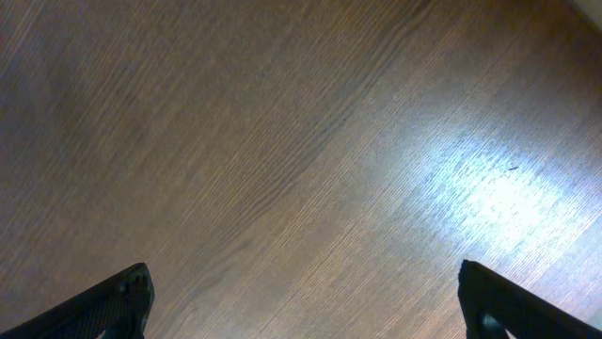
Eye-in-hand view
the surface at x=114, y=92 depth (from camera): 28 cm
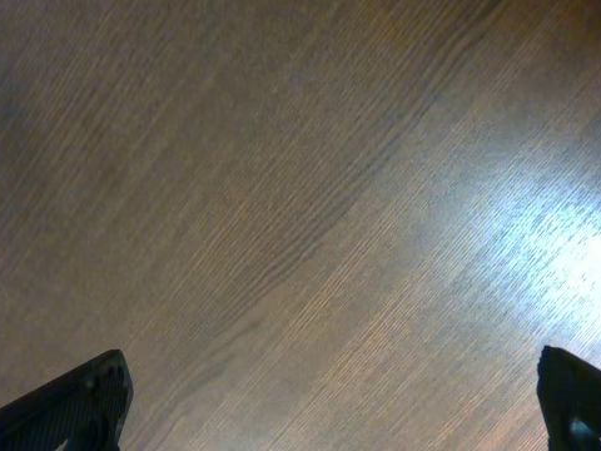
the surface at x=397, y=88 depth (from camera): 28 cm
